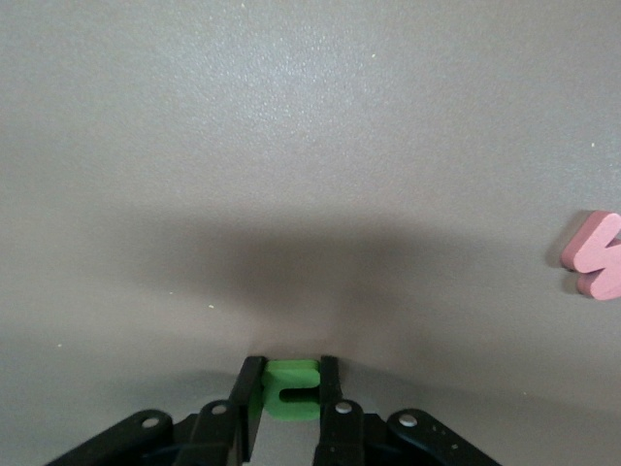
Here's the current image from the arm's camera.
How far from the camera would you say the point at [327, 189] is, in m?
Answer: Looks like 0.144 m.
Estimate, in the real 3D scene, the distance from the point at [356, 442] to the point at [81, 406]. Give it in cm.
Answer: The distance is about 12.7 cm.
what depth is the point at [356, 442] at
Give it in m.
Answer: Around 0.096 m.
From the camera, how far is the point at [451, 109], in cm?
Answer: Roughly 13.9 cm from the viewpoint.
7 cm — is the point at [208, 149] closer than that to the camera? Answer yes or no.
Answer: No.
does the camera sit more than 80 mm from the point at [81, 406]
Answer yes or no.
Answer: Yes.
